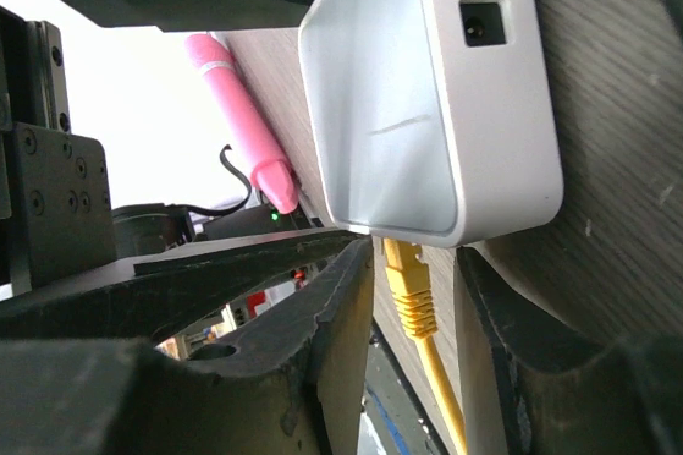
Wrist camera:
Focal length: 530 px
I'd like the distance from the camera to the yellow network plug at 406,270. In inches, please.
5.9 in
